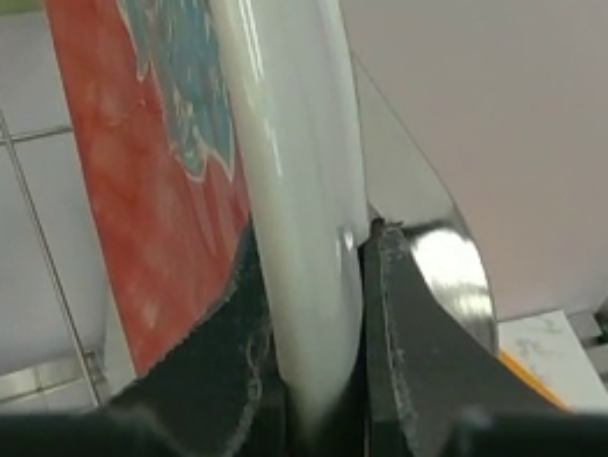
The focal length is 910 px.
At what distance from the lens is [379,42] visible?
0.409 meters

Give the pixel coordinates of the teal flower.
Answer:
(142, 22)

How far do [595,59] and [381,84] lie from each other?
12.5 centimetres

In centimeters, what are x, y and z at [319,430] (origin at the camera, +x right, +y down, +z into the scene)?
(0.2, 2.0, 9.4)

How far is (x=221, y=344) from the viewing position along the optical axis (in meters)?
0.096

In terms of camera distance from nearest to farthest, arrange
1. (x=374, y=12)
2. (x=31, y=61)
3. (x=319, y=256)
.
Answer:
(x=319, y=256)
(x=31, y=61)
(x=374, y=12)

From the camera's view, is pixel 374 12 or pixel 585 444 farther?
pixel 374 12

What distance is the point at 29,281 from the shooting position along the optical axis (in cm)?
47.4

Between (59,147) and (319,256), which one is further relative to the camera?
(59,147)

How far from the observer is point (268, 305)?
0.346 ft

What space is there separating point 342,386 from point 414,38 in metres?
0.336

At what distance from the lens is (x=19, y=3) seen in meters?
0.316

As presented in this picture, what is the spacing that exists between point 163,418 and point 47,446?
4.2 cm

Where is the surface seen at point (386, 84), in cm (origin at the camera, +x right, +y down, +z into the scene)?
(4.0, -7.0, 43.3)

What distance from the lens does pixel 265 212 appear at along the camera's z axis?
0.307ft

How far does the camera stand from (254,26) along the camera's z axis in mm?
90

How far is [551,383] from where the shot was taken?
66.6cm
